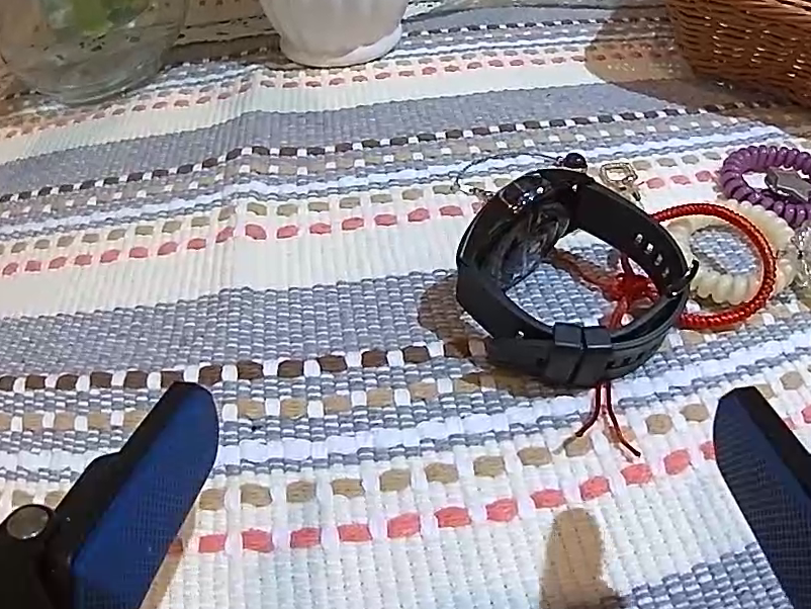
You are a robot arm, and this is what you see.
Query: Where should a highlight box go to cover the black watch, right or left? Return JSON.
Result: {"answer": "right"}
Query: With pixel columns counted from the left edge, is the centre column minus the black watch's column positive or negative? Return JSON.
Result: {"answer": "negative"}
